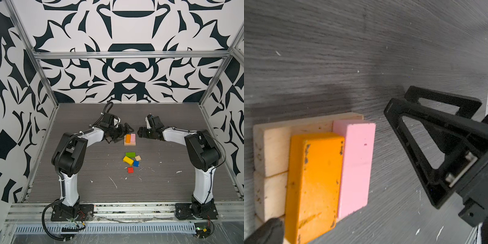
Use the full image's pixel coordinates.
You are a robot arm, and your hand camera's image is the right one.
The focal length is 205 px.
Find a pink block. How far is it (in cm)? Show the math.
Position in the image: (354, 166)
Opposite edges: (354, 120), (358, 209)
Apparent span = √((358 − 354)² + (209 − 120)²) = 89 px
True span ≈ 6.3 cm
Depth = focal length × true span ÷ apparent span = 205 × 6.3 ÷ 89 = 14.5 cm
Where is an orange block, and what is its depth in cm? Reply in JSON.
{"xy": [313, 186], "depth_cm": 11.6}
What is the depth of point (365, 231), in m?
0.210
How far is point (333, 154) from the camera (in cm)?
12.4
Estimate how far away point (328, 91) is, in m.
0.150
